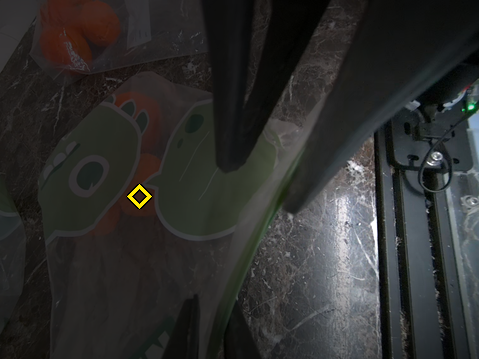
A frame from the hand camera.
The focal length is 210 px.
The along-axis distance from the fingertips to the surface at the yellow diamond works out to one hundred thirteen millimetres.
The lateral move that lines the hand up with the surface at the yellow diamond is sixty-six millimetres to the left.
